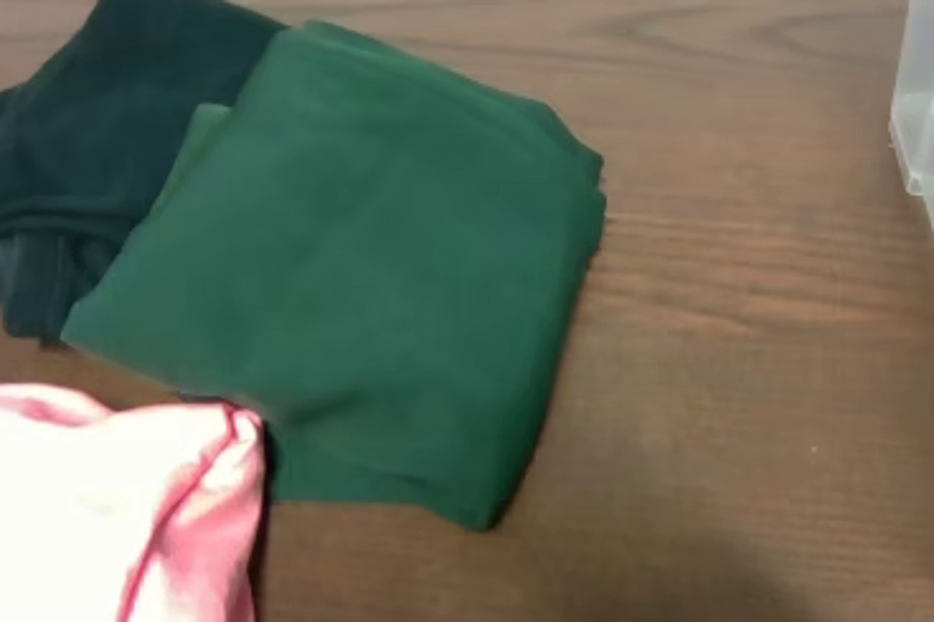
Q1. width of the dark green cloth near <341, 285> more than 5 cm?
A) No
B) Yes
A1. B

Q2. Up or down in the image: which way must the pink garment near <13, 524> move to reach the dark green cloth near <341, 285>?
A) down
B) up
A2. B

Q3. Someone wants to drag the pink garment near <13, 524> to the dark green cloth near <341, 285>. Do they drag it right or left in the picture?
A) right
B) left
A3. A

